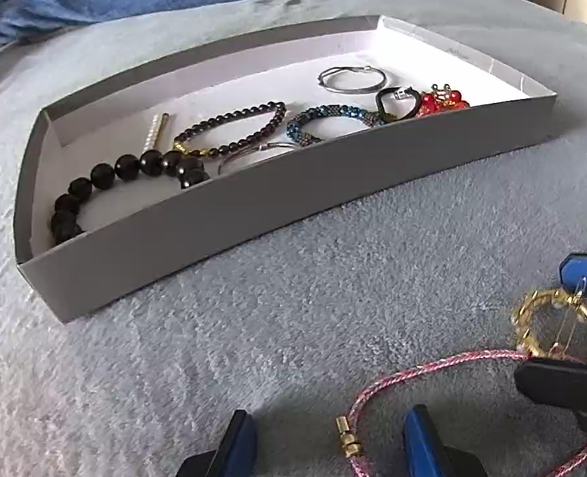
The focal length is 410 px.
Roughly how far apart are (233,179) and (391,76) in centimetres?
20.9

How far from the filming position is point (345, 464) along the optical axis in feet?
0.33

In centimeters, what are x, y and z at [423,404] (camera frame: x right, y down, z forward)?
(4.0, 4.9, 11.1)

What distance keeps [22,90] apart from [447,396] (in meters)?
0.58

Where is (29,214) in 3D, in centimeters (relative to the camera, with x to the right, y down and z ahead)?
(-12.1, -1.7, 15.8)

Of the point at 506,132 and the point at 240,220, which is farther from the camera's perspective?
the point at 506,132

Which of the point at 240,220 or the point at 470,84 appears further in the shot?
the point at 470,84

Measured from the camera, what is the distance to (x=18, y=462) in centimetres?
10.3

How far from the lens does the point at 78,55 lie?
506 millimetres

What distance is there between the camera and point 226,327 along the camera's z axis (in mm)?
138

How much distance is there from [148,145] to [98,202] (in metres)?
0.05

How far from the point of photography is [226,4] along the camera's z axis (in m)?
0.63

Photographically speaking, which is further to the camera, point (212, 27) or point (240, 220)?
point (212, 27)

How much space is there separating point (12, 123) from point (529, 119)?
17.90 inches

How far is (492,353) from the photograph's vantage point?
0.12 m

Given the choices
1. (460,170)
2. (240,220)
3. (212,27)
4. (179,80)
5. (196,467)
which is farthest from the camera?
(212,27)

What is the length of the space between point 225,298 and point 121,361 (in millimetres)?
45

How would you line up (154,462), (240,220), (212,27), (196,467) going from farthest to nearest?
(212,27), (240,220), (154,462), (196,467)

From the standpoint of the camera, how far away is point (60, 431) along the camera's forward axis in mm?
112

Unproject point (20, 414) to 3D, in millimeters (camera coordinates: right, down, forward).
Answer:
(-106, 59, 117)

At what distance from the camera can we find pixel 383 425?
0.353ft

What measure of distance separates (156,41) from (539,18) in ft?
2.23

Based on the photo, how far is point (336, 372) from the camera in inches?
4.81
